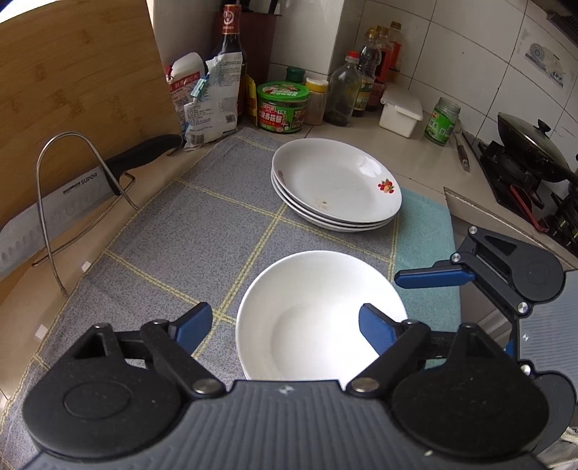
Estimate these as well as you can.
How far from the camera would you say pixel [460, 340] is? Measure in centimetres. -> 7.5 cm.
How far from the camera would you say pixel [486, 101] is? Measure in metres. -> 0.704 m.
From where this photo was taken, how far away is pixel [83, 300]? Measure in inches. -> 8.9 in.
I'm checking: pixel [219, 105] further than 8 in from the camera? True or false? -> True.
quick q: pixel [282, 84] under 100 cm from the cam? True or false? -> True.
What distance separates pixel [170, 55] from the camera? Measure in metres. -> 0.369 m.
